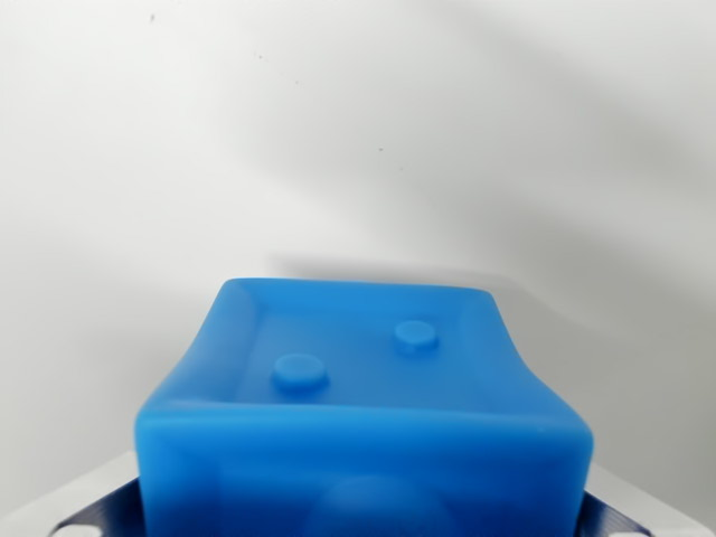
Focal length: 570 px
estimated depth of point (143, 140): 129 mm
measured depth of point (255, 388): 78 mm
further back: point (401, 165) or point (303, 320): Point (401, 165)
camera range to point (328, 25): 122 mm
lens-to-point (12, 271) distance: 137 mm
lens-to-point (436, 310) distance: 105 mm
